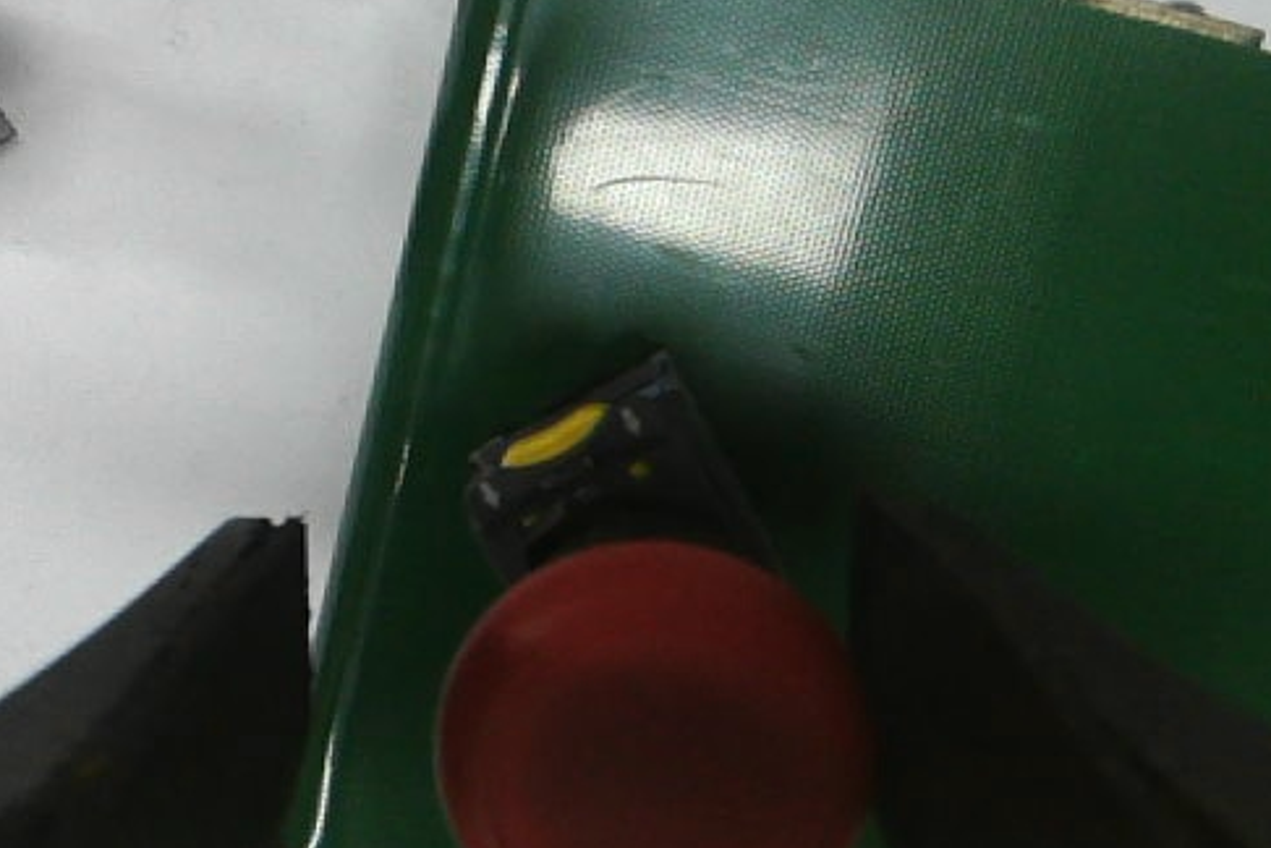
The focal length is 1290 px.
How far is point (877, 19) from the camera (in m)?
0.179
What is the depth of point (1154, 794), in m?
0.068
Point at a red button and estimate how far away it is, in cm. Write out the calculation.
Position in the image: (657, 726)
Edge pixels: (440, 751), (869, 751)
Span in the image = 869 − 440 = 429 px
Physical span ≈ 3.8 cm
Depth = focal length × physical span / span in the image = 1290 × 3.8 / 429 = 11.4 cm
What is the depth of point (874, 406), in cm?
18.8
